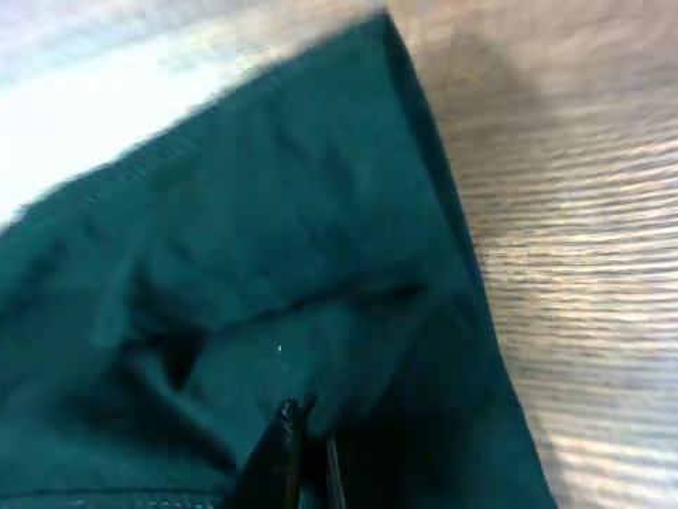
**When you look at this picture and think about how far things are from the camera, which would you say is nearer, point (27, 159) or the dark fabric seen at (229, 284)?
A) point (27, 159) B) the dark fabric seen at (229, 284)**
B

**How far from the camera would you say point (82, 276) is?
A) 6.3 centimetres B) 4.0 centimetres C) 9.9 centimetres D) 15.5 centimetres**
D

**camera to point (434, 344) distance pls
A) 26.9 centimetres B) 17.5 centimetres C) 11.4 centimetres D) 41.4 centimetres**
C

**What's the distance from my viewpoint to point (10, 376)?
A) 7.9 centimetres B) 3.6 centimetres C) 1.7 centimetres D) 17.0 centimetres**
D

**I'm wondering how far point (396, 118) is from the dark fabric seen at (229, 284).
A) 13.8 centimetres B) 3.1 centimetres C) 1.5 centimetres D) 6.6 centimetres**
D

**which is deeper point (136, 68) or point (396, 118)
A) point (396, 118) B) point (136, 68)**
B

**I'd like the distance from the camera to point (281, 144).
A) 12.3 centimetres B) 7.0 centimetres C) 21.4 centimetres**
A

